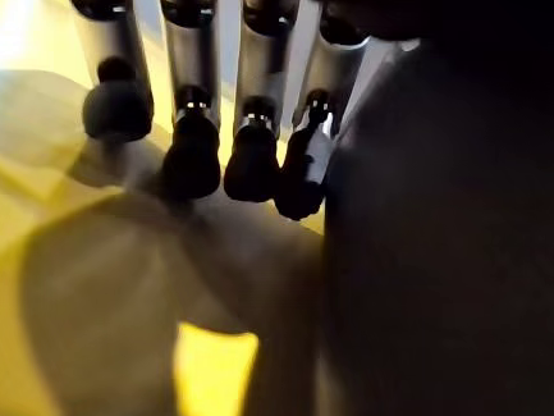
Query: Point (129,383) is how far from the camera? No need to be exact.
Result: It's about 2 in away.
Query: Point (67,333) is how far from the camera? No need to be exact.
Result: It's about 2 in away.
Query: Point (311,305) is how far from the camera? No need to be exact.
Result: It's about 3 in away.
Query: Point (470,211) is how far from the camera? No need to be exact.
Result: It's about 2 in away.
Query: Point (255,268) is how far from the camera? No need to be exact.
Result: It's about 3 in away.
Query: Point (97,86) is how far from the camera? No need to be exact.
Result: It's about 3 in away.
